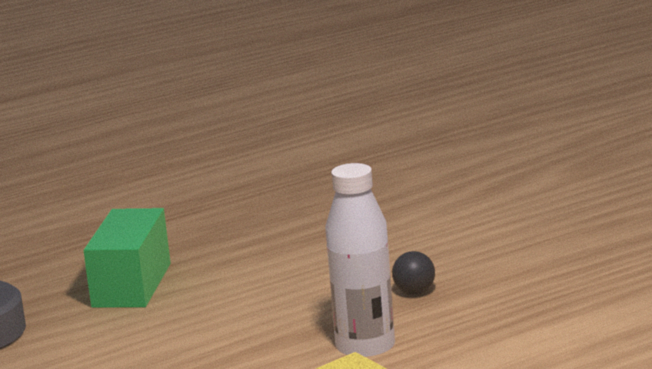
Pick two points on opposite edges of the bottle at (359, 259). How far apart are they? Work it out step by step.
Actual size ≈ 4.6 cm
Endpoints: (328, 262), (388, 257)
Size in the image = √((388 − 328)² + (262 − 257)²) = 60 px
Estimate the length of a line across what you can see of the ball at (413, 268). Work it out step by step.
Actual size ≈ 3.5 cm
Endpoints: (413, 251), (413, 294)
Size in the image = 294 − 251 = 43 px
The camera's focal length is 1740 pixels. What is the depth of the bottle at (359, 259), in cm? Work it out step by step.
Depth = focal length × actual size ÷ size in the image = 1740 × 4.6 ÷ 60 = 133.4 cm
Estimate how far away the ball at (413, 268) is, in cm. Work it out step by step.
Depth = focal length × actual size ÷ size in the image = 1740 × 3.5 ÷ 43 = 141.6 cm
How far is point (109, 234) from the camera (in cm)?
147.0
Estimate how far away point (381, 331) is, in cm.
133.9
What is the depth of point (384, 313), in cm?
133.7
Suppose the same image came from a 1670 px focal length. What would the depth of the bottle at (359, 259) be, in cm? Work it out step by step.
Depth = focal length × actual size ÷ size in the image = 1670 × 4.6 ÷ 60 = 128.0 cm
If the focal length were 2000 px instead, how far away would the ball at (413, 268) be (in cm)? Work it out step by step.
Depth = focal length × actual size ÷ size in the image = 2000 × 3.5 ÷ 43 = 162.8 cm
